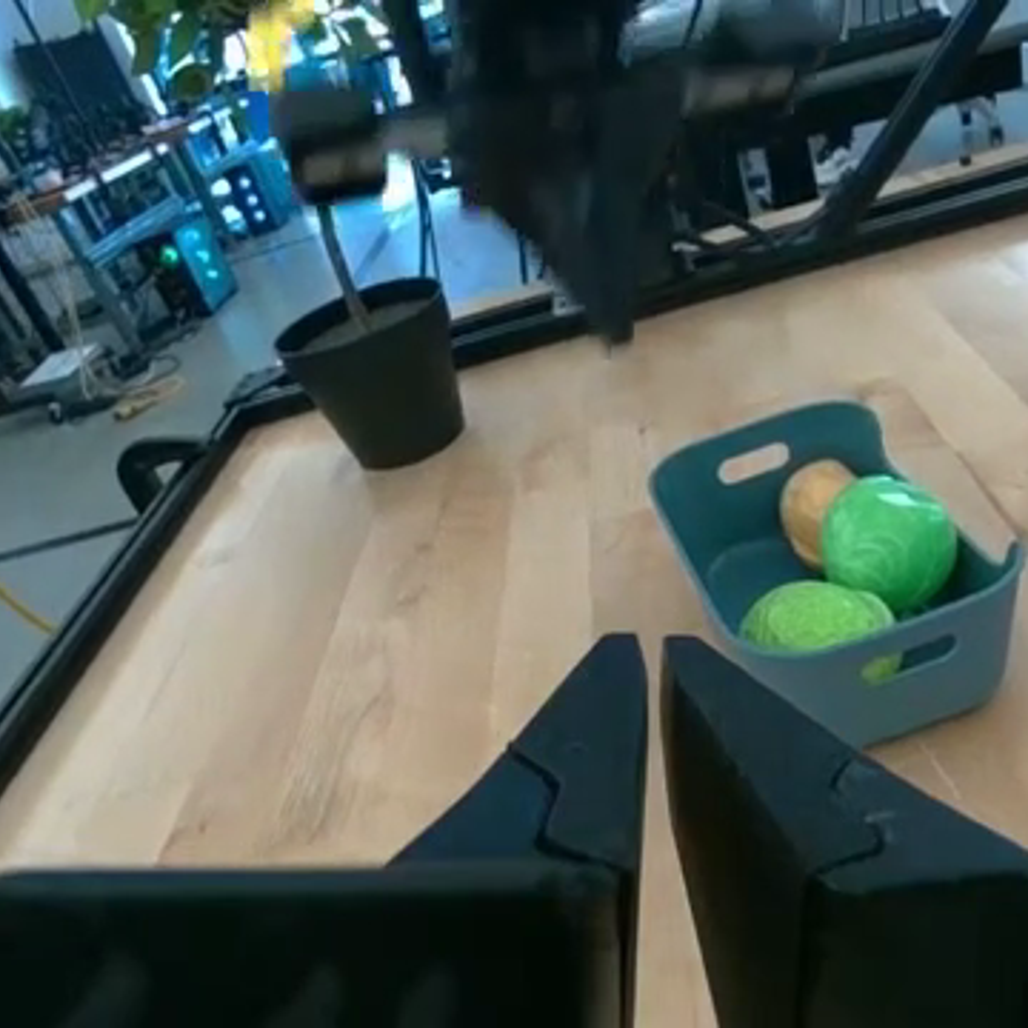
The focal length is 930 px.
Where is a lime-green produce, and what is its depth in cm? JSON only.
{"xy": [809, 615], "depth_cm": 32.5}
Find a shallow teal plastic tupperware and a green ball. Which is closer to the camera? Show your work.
Shallow teal plastic tupperware: at (721, 515), depth ≈ 42.6 cm
Green ball: at (886, 529), depth ≈ 34.2 cm
Depths: 34.2 < 42.6
Closer to the camera: green ball
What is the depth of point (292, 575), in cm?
55.7
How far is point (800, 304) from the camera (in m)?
0.683
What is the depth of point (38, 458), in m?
3.872
